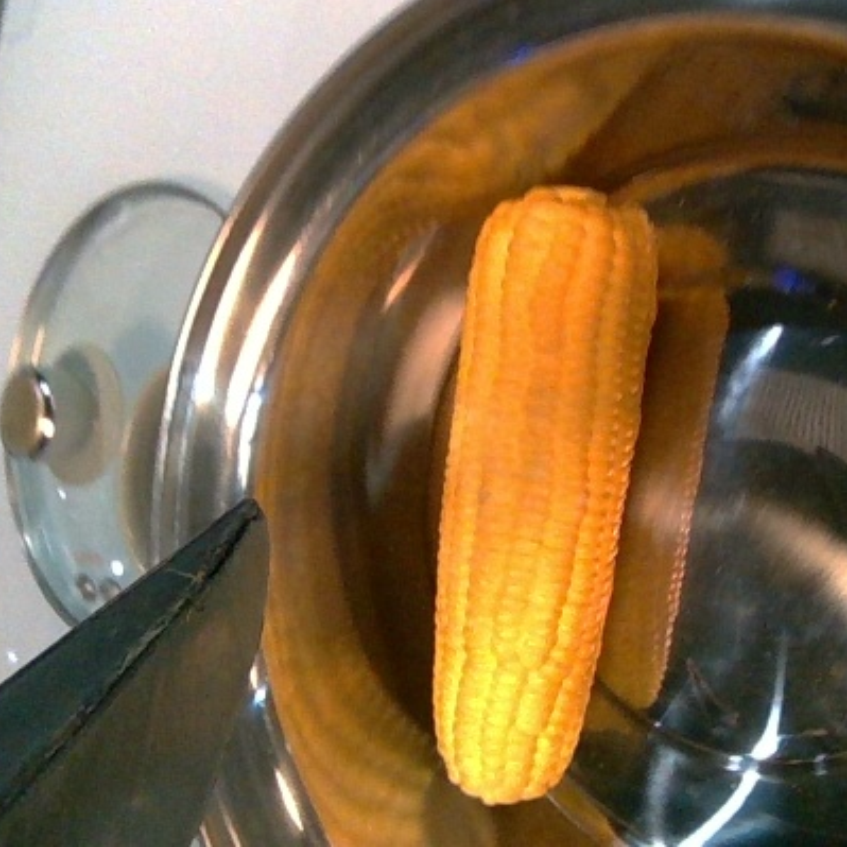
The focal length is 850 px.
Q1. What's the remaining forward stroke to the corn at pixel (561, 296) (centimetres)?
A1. approx. 10.8 cm

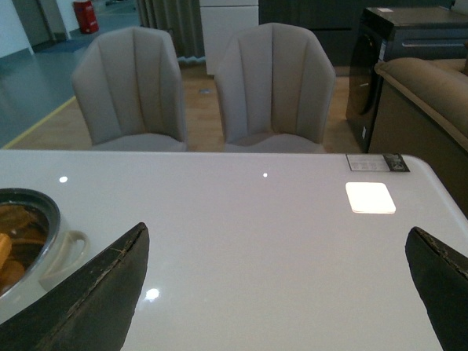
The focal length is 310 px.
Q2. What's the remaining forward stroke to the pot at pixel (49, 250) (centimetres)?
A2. approx. 18.9 cm

